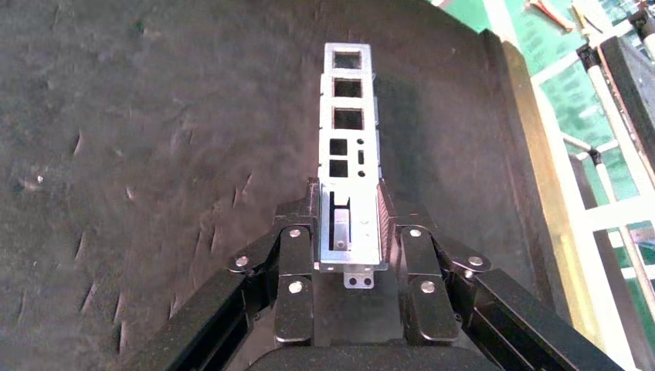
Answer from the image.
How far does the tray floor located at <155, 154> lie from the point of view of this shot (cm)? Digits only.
14.3

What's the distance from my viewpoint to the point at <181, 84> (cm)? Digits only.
15.9

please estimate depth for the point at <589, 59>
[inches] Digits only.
35.3

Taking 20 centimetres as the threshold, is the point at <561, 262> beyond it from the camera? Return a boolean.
True

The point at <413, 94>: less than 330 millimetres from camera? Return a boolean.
True

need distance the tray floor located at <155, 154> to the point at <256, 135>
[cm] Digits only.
4.8

